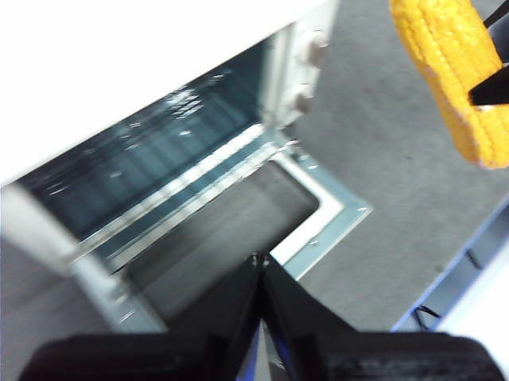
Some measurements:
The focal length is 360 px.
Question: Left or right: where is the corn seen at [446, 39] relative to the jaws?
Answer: Right

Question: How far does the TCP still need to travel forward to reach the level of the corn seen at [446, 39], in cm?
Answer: 11.1 cm

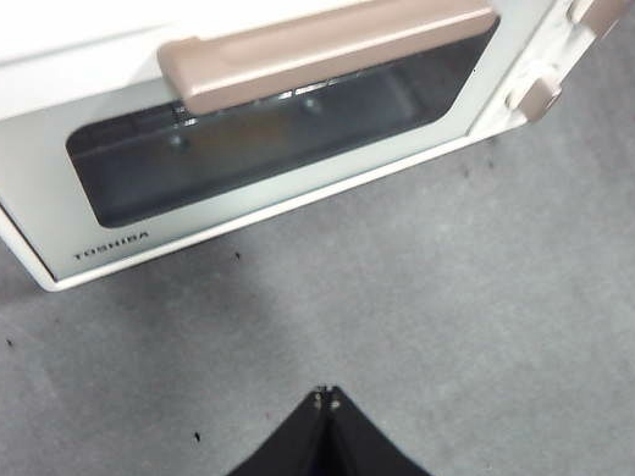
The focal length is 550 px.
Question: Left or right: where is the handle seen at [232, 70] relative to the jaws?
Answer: Left

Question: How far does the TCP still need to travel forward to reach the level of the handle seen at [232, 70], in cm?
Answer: 10.3 cm

